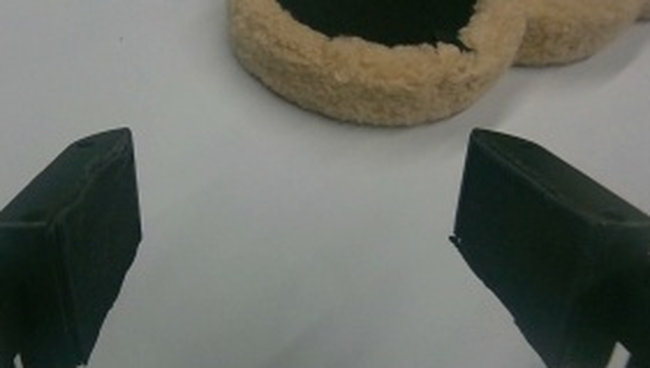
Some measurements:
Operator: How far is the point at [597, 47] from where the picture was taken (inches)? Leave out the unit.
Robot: 10
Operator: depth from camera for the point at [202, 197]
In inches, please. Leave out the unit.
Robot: 7
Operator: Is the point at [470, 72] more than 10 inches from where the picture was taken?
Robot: No
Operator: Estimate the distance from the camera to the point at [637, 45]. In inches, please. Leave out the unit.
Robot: 11
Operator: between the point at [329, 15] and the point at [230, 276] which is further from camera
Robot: point at [329, 15]
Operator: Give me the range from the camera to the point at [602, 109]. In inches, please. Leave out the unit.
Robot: 9
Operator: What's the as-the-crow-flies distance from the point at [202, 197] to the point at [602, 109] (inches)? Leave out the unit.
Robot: 7
